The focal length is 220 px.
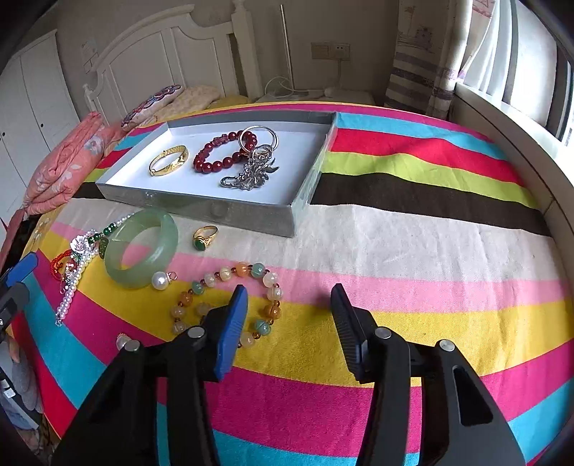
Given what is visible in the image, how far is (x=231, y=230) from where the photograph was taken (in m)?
0.17

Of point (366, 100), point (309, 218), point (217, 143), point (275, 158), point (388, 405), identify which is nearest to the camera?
point (388, 405)

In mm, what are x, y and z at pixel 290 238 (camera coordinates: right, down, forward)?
(1, 1, 161)

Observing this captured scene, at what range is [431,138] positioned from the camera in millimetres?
238

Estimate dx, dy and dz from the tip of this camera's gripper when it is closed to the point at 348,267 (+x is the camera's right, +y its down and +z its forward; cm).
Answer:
(3.8, -1.6, 1.2)

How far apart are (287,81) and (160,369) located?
3.647 feet

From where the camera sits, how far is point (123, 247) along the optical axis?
0.564 ft

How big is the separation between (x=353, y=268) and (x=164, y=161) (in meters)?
0.28

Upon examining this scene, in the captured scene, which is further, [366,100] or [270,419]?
[366,100]

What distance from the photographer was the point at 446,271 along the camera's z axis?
0.420 ft

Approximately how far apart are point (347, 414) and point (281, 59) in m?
1.20

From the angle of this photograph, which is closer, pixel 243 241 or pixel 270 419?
pixel 270 419

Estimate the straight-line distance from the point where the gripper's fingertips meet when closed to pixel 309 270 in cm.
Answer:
2.4

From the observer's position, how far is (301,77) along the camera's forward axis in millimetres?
873

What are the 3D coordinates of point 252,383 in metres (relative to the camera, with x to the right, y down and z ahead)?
(-0.020, 0.081, 0.102)

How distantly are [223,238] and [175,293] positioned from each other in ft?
0.19

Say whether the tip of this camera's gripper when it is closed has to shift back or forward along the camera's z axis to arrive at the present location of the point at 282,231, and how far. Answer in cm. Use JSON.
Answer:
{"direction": "forward", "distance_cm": 2.7}

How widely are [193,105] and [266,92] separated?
37.8cm

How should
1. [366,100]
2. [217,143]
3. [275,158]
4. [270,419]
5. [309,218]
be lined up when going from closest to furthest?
[270,419] < [309,218] < [275,158] < [217,143] < [366,100]

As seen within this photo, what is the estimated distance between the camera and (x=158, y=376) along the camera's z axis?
2.38 inches

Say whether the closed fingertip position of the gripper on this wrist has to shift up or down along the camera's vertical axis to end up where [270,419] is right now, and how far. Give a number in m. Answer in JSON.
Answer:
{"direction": "down", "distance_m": 0.061}

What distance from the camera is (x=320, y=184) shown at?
19.5 cm

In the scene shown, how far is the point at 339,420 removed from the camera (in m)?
0.08

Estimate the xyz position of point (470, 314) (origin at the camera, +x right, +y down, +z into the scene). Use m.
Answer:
(0.123, 0.053, 0.104)

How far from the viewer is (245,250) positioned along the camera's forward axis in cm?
16.0

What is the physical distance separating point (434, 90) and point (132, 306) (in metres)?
0.70

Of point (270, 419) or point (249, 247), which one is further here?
point (249, 247)
